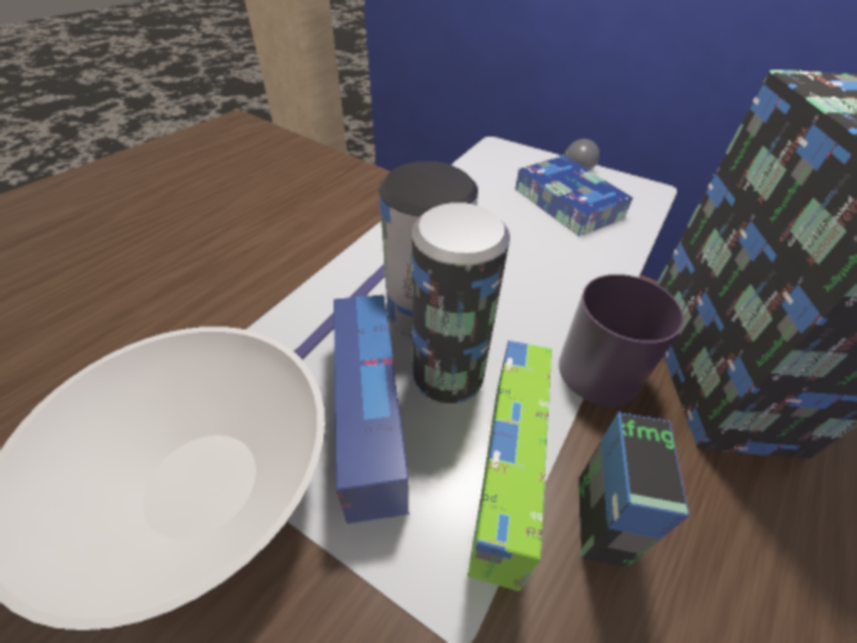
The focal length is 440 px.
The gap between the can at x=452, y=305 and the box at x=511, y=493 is 1.0 cm.
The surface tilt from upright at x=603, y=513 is 0°.
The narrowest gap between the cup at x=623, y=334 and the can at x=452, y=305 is 5.8 cm.
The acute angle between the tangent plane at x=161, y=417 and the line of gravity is 46°.
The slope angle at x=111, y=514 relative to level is 43°.
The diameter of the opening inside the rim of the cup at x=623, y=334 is 6.1 cm.
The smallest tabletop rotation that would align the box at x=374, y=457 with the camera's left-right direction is 81°.
